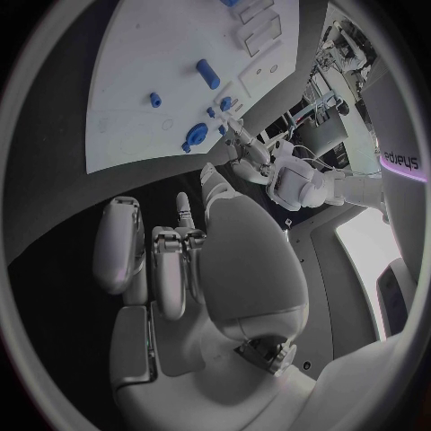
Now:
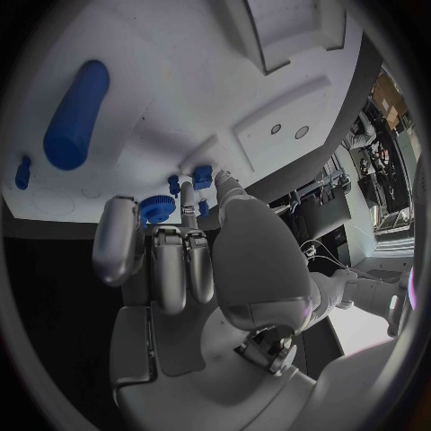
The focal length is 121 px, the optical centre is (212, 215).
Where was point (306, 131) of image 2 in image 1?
[276, 67]
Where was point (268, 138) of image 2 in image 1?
[255, 77]
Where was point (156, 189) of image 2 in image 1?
[201, 116]
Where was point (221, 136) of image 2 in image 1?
[234, 81]
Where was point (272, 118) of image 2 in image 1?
[256, 67]
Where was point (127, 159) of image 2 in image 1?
[192, 99]
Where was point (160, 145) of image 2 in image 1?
[208, 90]
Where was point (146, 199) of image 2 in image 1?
[192, 127]
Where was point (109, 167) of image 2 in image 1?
[185, 103]
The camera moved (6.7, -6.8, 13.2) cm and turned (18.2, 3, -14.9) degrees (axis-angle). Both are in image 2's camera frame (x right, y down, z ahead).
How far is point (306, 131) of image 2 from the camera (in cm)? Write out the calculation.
Match in image 1: (276, 67)
Lens distortion: too large to triangulate
Depth by eye: about 11.8 cm
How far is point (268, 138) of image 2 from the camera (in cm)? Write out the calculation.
Match in image 1: (255, 77)
Lens distortion: too large to triangulate
Depth by eye: about 11.9 cm
